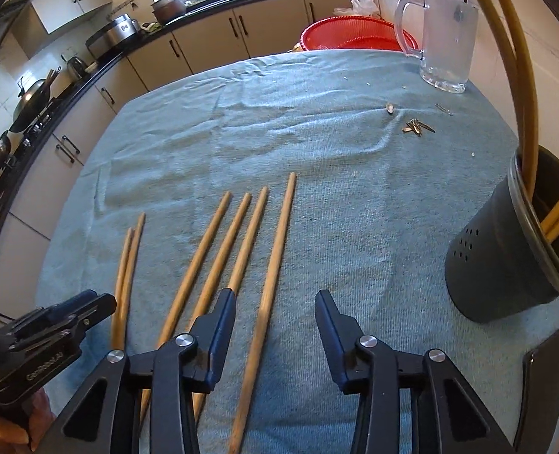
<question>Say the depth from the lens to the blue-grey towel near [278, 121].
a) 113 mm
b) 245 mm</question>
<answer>b</answer>
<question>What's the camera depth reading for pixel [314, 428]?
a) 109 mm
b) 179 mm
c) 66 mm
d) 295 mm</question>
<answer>a</answer>
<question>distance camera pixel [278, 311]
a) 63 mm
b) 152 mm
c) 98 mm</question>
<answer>b</answer>
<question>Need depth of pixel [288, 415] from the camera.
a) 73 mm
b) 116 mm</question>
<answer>b</answer>
